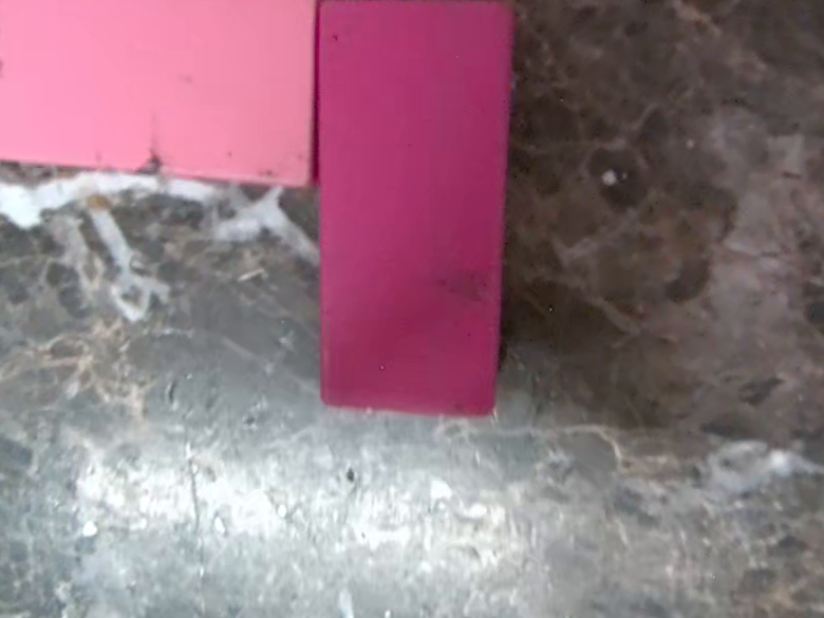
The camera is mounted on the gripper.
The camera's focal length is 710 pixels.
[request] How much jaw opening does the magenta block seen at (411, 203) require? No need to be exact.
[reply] ~29 mm
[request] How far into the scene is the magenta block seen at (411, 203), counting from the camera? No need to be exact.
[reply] ~109 mm
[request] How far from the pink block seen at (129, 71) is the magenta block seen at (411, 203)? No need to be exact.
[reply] ~48 mm
